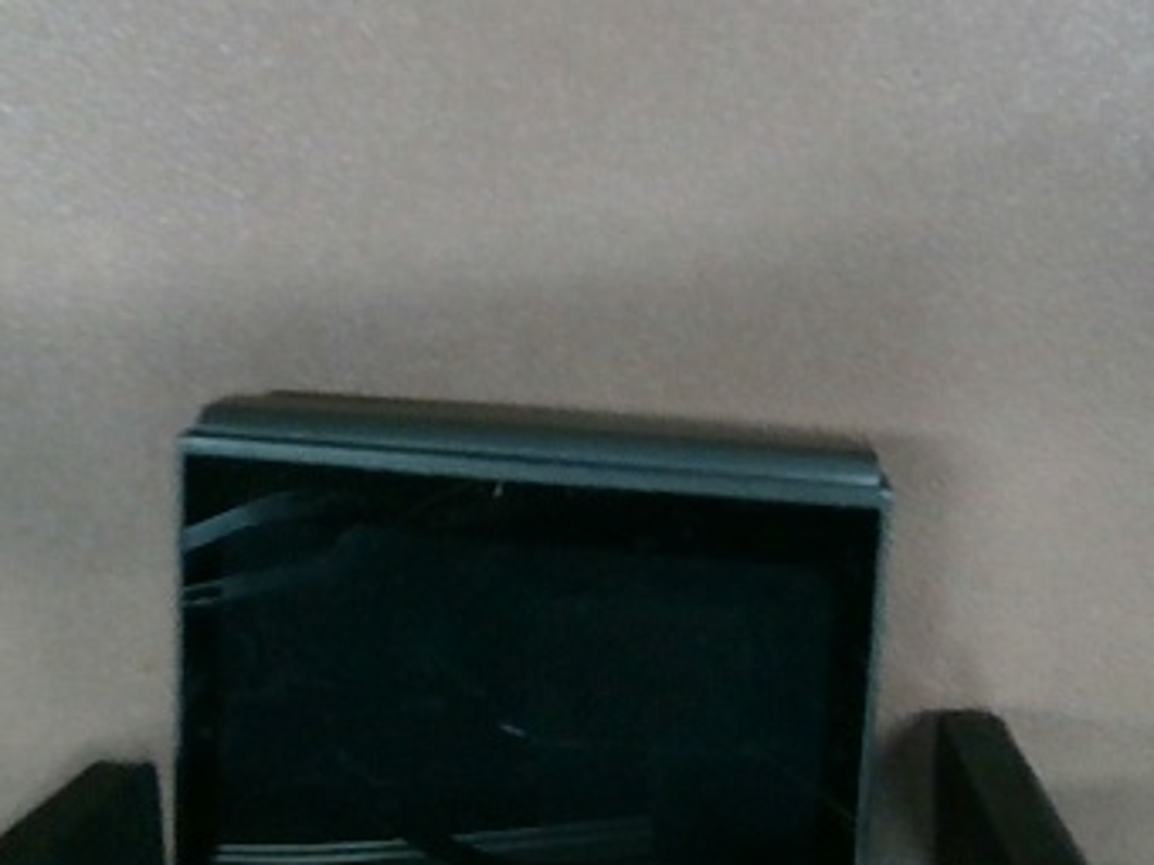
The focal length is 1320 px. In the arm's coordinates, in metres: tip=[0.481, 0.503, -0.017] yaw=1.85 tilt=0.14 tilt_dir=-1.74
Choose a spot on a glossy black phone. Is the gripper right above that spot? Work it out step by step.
Glossy black phone: at (524, 771)
Going straight down, the gripper lands at: (545, 744)
Offset right in the image ≈ 0.004 m
Offset up in the image ≈ 0.010 m (measured parallel to the ground, though from here the point appears below the landing spot)
Image right, in the arm's axes = (cos(yaw), sin(yaw)) = (cos(1.85), sin(1.85)) = (-0.276, 0.961)
Image up, in the arm's axes = (-sin(yaw), cos(yaw)) = (-0.961, -0.276)
Move = offset right × image right + offset up × image up = 0.004 × (-0.276, 0.961) + 0.010 × (-0.961, -0.276) = (-0.011, 0.001) m
Goal = tip + move = (0.481, 0.503) + (-0.011, 0.001) = (0.470, 0.504) m
Length of the move = √((-0.011)² + 0.001²) = 0.011 m
Lined up (within 0.02 m)? 0.011 < 0.02, so yes
